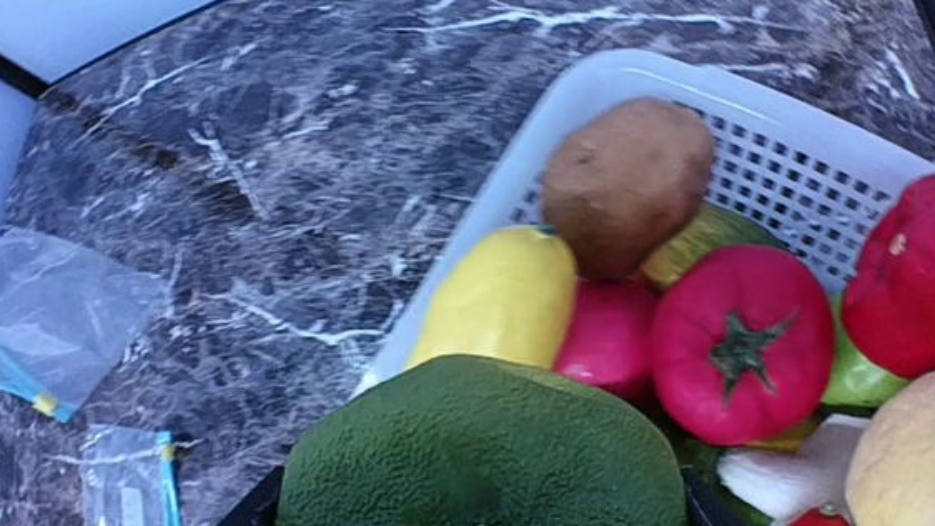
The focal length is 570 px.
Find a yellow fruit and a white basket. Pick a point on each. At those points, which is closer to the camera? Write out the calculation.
Yellow fruit: pixel (503, 303), depth ≈ 19.5 cm
White basket: pixel (806, 173), depth ≈ 23.2 cm
Compare the depths: 19.5 < 23.2
Closer to the camera: yellow fruit
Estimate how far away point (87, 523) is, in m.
0.407
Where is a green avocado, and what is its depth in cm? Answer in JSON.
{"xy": [476, 481], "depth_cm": 7.0}
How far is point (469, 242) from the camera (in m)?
0.249
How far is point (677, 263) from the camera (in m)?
0.256
